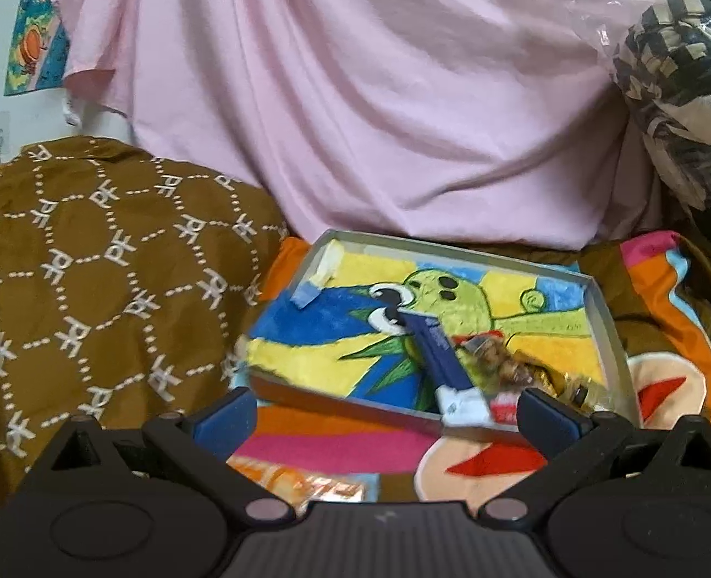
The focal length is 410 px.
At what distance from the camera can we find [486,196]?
0.543 m

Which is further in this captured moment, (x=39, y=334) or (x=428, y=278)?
(x=428, y=278)

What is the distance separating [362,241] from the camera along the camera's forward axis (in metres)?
0.515

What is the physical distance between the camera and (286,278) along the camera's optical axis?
0.465m

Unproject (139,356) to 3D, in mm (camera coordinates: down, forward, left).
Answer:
(52, 289, 173)

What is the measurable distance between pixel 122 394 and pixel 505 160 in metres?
0.523

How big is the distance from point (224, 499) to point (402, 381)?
312 mm

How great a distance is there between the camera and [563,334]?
16.41 inches

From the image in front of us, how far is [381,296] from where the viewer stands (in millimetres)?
463

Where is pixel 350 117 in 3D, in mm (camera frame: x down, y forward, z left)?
(-229, 514, 10)

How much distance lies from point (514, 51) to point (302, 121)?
1.063 ft

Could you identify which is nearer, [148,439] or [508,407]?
[148,439]

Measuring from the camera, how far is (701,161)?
1.138ft

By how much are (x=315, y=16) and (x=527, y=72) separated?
31.7cm

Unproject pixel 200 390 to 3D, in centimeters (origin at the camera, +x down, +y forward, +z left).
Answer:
(8.4, 31.5, 13.0)

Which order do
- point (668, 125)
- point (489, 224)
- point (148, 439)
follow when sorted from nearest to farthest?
point (148, 439)
point (668, 125)
point (489, 224)

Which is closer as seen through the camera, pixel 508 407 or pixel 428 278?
pixel 508 407

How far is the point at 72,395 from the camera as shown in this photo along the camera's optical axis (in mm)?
254

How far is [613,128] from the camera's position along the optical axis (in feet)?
1.756

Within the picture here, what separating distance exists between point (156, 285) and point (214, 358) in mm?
85

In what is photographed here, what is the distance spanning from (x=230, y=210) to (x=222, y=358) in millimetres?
170

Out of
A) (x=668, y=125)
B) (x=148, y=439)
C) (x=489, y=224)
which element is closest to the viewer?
(x=148, y=439)

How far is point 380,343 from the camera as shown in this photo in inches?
15.91
